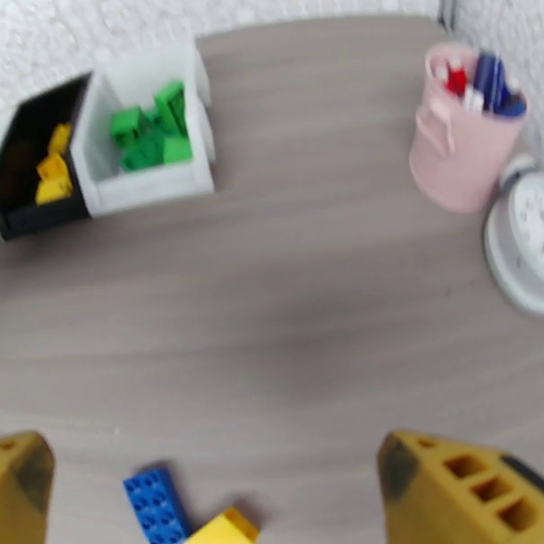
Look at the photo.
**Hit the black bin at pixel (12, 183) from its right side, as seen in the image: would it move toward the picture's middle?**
No.

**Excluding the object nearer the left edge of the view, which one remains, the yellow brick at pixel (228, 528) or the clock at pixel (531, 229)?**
The clock.

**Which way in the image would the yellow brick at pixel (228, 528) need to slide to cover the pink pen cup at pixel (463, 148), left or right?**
Right.

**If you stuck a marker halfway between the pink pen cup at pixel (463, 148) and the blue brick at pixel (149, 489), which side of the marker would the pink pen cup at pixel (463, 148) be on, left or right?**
Right.

